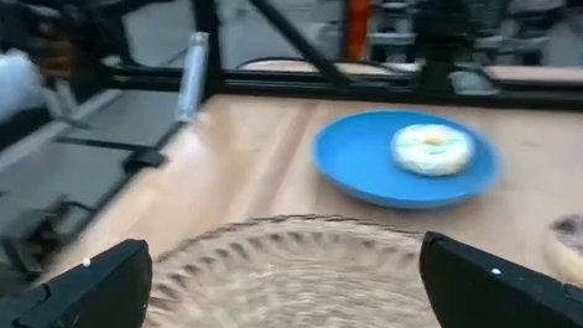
If the left half of the photo were blacked out, could you still see the white-iced donut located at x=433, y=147?

yes

If someone said the camera shows the white-iced donut on the gripper's left, would you agree or disagree?

disagree

